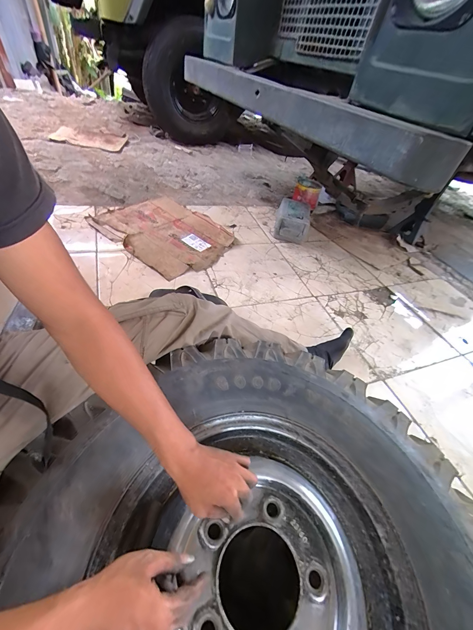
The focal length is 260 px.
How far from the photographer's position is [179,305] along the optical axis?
55.4 centimetres

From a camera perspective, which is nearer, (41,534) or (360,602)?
(41,534)

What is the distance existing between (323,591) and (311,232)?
4.463 ft

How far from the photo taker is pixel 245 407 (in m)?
0.498

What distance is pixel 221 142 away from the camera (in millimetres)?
2023

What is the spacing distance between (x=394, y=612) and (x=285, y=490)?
0.195 meters

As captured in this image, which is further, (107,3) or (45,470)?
(107,3)

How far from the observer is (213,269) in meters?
1.065

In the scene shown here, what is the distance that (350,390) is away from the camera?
531 millimetres

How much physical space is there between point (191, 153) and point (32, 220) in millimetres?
1886

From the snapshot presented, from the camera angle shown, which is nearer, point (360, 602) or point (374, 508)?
point (360, 602)

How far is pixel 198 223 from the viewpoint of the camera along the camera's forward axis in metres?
1.248

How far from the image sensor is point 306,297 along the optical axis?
1034mm

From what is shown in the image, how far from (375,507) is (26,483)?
0.521 metres

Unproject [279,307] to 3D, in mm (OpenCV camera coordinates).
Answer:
(161, -28, 976)

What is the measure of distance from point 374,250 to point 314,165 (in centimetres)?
60.1

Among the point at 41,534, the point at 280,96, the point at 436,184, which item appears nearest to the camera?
the point at 41,534

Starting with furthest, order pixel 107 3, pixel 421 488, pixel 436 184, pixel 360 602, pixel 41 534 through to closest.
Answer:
pixel 107 3
pixel 436 184
pixel 421 488
pixel 360 602
pixel 41 534

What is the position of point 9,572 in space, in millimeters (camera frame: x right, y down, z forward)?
(-253, 288, 292)

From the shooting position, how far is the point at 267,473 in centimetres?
44.1

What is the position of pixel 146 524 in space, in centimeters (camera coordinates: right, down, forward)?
(-13.5, 31.4, 39.0)

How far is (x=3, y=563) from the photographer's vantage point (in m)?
0.297

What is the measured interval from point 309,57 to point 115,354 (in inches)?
47.71
